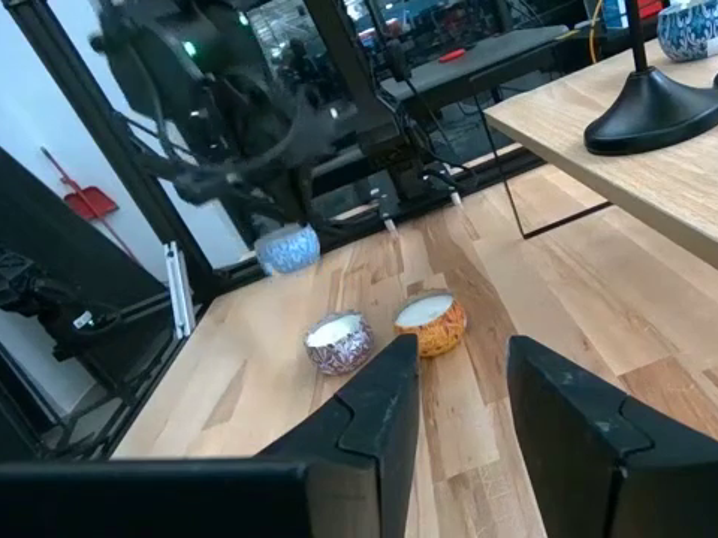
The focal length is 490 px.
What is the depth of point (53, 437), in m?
2.749
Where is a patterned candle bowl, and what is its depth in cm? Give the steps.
Location: (337, 341)
Endpoints: (310, 357), (370, 327)
Apparent size = sqrt((370 - 310)^2 + (357 - 327)^2) = 67 px
Real size ≈ 6.0 cm
Distance = focal length * real size / apparent size = 490 * 6.0 / 67 = 43.9 cm
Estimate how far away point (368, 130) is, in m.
0.680
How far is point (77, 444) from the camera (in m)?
2.653
